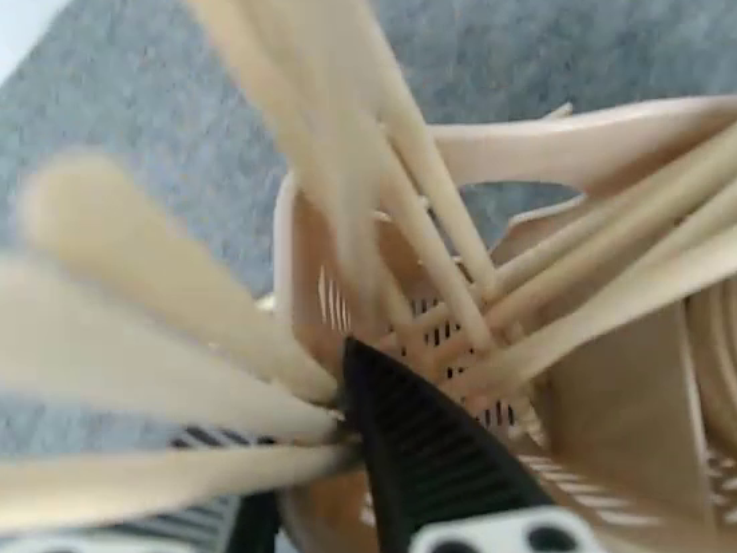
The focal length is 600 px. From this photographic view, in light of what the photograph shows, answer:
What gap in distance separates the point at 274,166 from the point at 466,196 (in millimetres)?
95

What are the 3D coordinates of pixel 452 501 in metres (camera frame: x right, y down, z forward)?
(0.012, 0.031, 0.086)

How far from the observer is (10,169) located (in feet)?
1.068

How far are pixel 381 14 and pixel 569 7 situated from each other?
0.292 feet

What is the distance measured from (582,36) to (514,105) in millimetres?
44

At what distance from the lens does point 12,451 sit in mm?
297

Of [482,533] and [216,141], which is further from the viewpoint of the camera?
[216,141]

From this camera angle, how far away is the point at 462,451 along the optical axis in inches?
3.82

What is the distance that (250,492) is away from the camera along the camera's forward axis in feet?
0.304

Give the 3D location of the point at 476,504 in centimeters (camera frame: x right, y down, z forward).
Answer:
(1.5, 3.1, 8.5)

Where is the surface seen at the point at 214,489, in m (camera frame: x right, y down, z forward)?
(-0.022, 0.030, 0.087)

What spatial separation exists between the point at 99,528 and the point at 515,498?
0.182ft

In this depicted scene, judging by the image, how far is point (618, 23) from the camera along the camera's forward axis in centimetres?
27.7

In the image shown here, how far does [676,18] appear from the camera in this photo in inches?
10.76

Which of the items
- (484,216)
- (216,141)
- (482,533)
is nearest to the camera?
(482,533)

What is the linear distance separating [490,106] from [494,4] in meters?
0.052

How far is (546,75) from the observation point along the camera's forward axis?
10.99 inches

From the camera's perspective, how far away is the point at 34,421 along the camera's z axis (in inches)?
11.73

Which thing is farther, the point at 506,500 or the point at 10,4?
the point at 10,4

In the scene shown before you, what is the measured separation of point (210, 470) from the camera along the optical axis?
0.292ft

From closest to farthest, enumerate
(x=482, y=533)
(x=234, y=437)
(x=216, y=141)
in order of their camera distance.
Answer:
(x=482, y=533)
(x=234, y=437)
(x=216, y=141)

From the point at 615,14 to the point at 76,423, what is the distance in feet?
1.049
